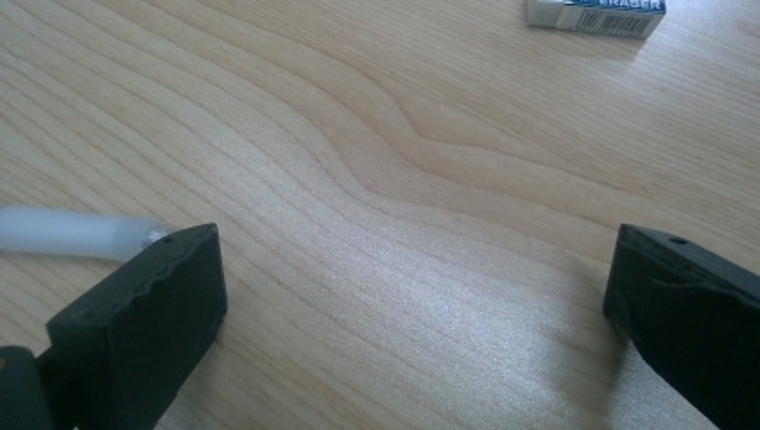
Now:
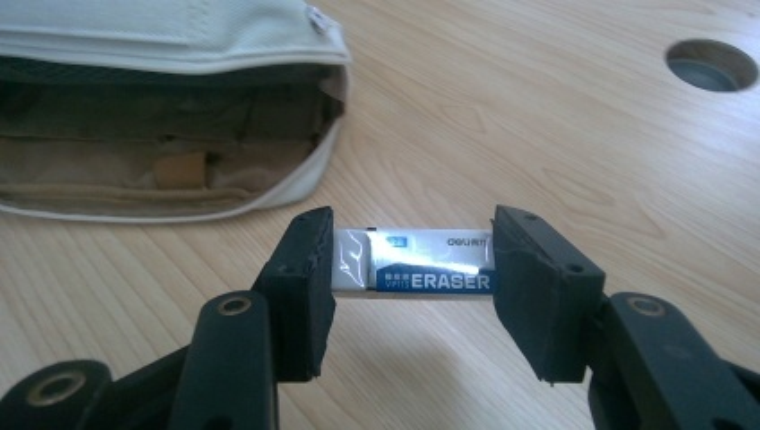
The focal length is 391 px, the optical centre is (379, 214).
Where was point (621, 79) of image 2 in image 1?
out of view
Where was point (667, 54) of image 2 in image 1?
out of view
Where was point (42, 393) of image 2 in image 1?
on the gripper
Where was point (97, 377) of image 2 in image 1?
on the gripper
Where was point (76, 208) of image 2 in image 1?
out of view
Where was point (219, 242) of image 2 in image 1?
out of view
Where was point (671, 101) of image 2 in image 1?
out of view
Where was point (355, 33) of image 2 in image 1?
out of view
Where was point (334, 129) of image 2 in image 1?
out of view
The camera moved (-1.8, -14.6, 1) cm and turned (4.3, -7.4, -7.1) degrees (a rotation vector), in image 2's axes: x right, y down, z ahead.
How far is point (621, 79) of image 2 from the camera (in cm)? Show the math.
In image 1: out of view, so can't triangulate
Depth by eye ≈ 23.1 cm
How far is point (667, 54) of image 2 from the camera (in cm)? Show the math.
In image 1: out of view, so can't triangulate
Depth by eye ≈ 24.2 cm
